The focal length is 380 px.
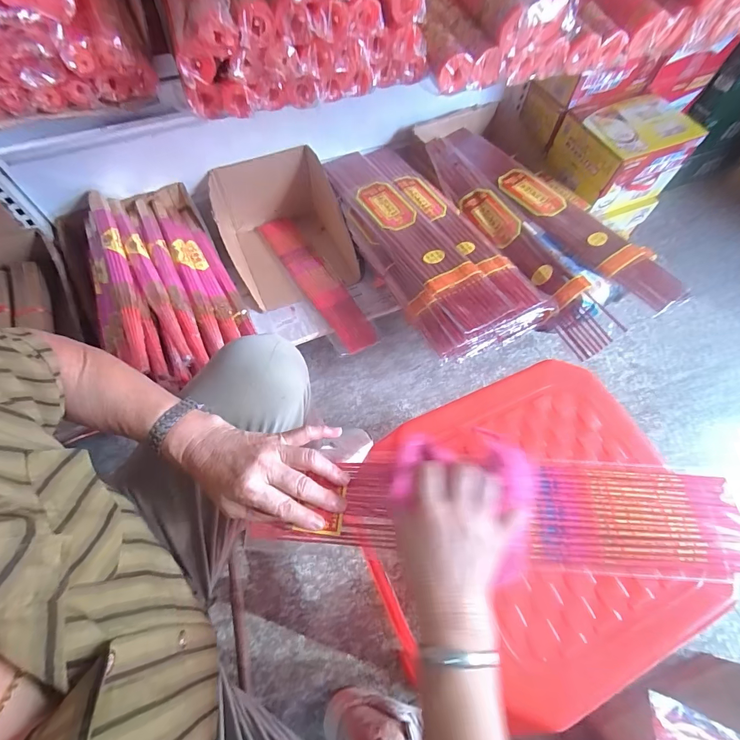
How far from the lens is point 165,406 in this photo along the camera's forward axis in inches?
14.67

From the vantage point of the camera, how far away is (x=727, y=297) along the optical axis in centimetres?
117.8

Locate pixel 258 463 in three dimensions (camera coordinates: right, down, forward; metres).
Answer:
(-0.100, 0.084, 0.337)

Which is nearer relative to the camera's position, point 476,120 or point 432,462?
point 432,462

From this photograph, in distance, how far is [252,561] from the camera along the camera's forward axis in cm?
74.9

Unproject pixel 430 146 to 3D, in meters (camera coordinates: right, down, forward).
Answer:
(0.170, -0.625, 1.054)

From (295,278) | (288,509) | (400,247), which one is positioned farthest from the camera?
(295,278)

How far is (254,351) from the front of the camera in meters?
0.438

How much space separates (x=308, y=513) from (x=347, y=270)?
0.783 metres

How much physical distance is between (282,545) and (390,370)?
1.555 feet

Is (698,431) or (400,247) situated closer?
(400,247)

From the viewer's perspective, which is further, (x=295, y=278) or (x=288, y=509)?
(x=295, y=278)

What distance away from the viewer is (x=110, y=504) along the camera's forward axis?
26.9cm

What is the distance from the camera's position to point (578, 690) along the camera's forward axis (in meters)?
0.312

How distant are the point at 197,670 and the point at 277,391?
0.257 m

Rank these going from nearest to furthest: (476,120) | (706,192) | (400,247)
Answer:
(400,247), (476,120), (706,192)

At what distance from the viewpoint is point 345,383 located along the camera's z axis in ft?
3.134

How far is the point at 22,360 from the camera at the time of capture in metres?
0.291

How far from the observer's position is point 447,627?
27.9cm

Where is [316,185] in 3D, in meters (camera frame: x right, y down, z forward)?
(-0.139, -0.483, 0.985)

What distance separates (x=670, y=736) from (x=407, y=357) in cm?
77.8

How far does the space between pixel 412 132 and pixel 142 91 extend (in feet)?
2.592

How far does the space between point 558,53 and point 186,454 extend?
639mm
